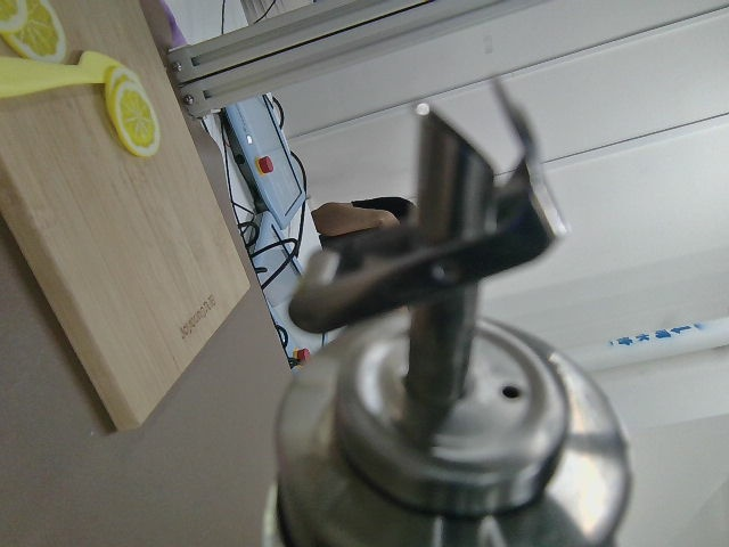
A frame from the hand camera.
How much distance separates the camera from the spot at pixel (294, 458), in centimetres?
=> 16.3 centimetres
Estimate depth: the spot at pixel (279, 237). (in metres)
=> 0.949 metres
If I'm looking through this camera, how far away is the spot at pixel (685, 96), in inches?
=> 87.0 inches
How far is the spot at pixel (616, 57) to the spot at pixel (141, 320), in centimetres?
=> 237.4 centimetres
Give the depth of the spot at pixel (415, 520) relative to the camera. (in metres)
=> 0.140 metres
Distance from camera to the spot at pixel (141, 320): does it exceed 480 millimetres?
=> no
